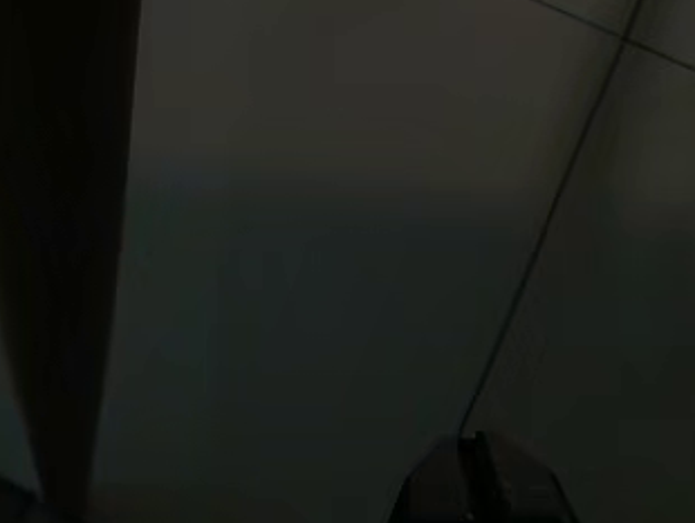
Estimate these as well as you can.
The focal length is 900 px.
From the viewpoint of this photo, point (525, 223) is 78.1 cm away.
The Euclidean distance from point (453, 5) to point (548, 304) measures 30.6 cm.
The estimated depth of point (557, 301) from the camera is 75.2 cm.
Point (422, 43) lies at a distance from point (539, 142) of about 14.3 cm.
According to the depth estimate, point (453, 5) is 86.8 cm from the camera.
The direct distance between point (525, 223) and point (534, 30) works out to 20.1 cm.
